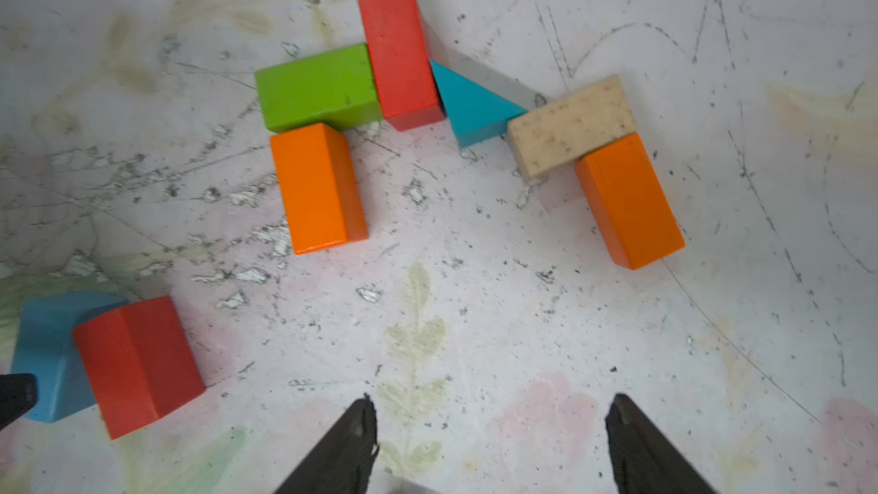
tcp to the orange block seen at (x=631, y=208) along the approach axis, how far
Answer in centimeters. 9.8 cm
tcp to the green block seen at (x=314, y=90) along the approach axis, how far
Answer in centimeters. 12.6 cm
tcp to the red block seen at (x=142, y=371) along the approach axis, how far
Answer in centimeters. 6.6 cm
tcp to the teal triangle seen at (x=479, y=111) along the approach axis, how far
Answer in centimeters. 11.9 cm
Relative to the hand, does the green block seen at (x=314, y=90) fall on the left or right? Left
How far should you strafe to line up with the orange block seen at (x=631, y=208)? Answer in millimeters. 71 mm right
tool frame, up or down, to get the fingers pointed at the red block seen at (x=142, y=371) Down
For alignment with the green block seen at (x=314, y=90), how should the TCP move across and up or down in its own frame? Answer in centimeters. 9.1 cm left and 6.4 cm up
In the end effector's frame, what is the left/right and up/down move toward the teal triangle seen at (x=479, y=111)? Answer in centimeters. 0.5 cm left and 5.5 cm up
